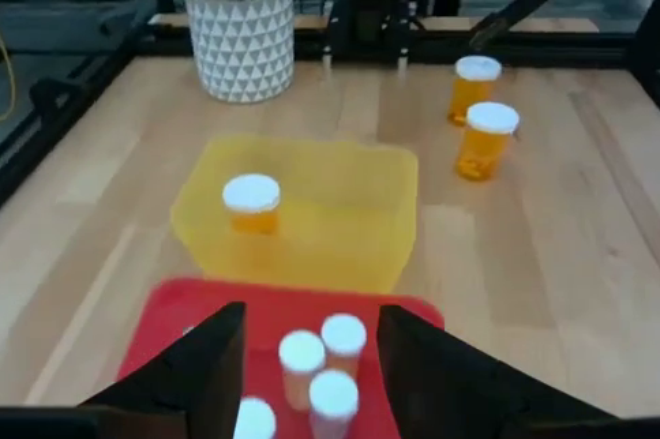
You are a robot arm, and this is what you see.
What's the horizontal offset of the white cap at (250,195) from the tool tip in this view? Reply in plain English. The TCP must translate sideways to align with the white cap at (250,195), by 3.0 centimeters to the left.
